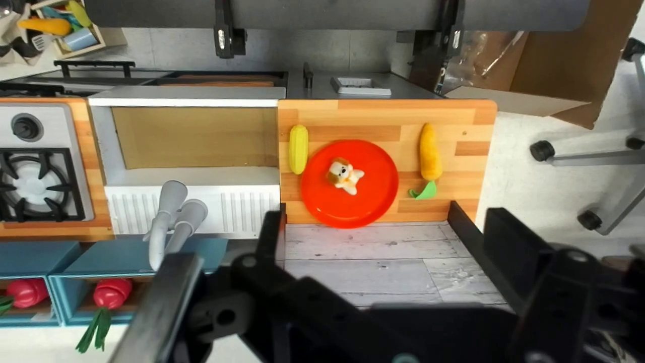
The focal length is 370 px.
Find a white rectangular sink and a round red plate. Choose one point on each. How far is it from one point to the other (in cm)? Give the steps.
White rectangular sink: at (186, 102), depth ≈ 66.0 cm
Round red plate: at (370, 198), depth ≈ 68.0 cm
Difference across the image ≈ 37.3 cm
Depth difference = 68.0 - 66.0 = 2.0 cm
Distance = √(difference across the image² + depth difference²) = √(37.3² + 2.0²) = 37.4 cm
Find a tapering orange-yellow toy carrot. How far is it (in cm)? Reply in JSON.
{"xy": [430, 153], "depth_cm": 63.8}
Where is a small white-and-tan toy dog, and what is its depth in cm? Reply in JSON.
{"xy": [345, 176], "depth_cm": 62.3}
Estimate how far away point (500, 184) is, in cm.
130.1
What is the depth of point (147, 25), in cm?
44.5
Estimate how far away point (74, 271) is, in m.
0.581
